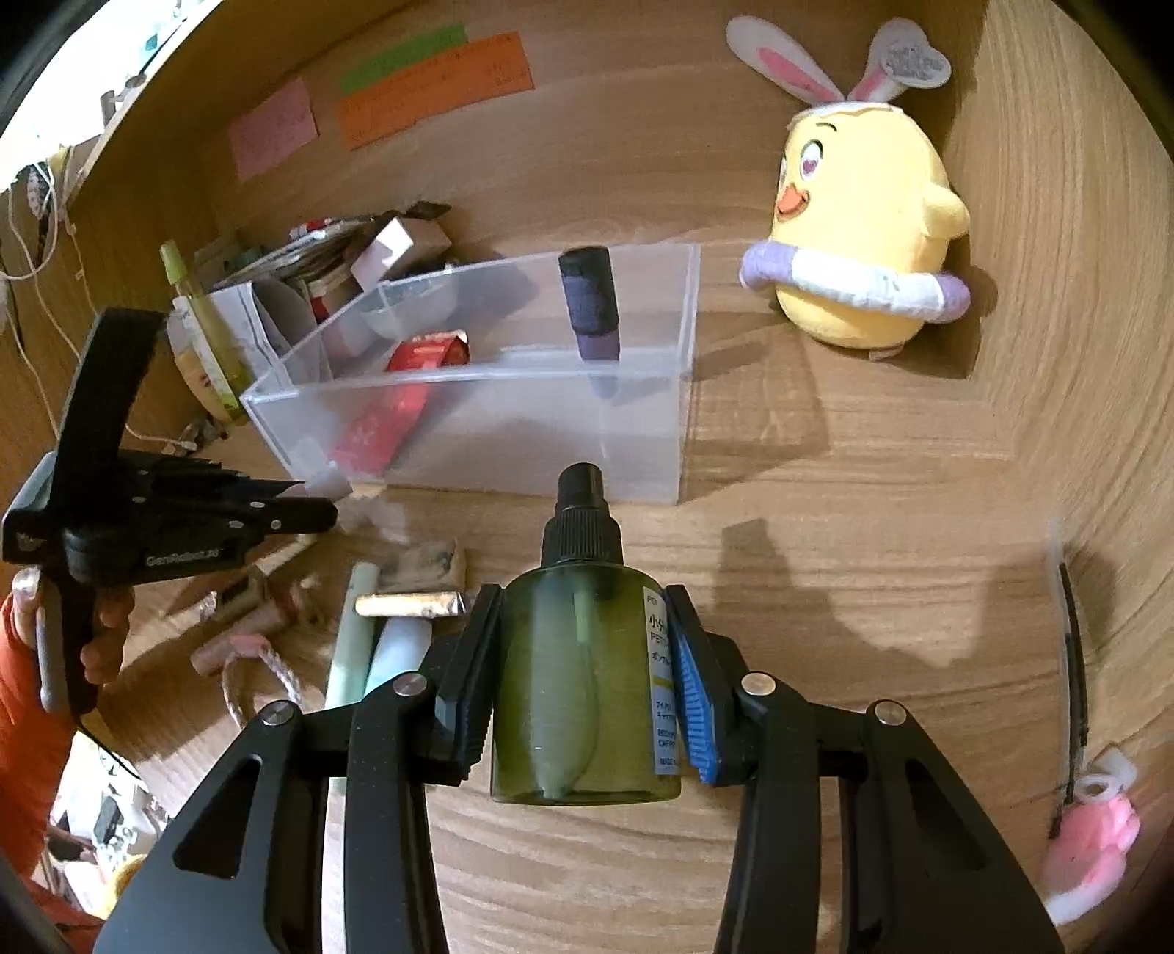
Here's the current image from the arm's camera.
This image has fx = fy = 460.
How wide is the green spray bottle, so I know how far to open the claw? A rough figure will do. Use a full sentence.
The green spray bottle measures 0.04 m across.

What's the distance to the box from the camera position? A rough figure will do. Use a full sentence.
Relative to the camera, the box sits at a depth of 0.19 m.

nearer the camera? the green spray bottle or the yellow chick plush
Use a full sentence.
Comparing the green spray bottle and the yellow chick plush, the smaller distance from the camera belongs to the green spray bottle.

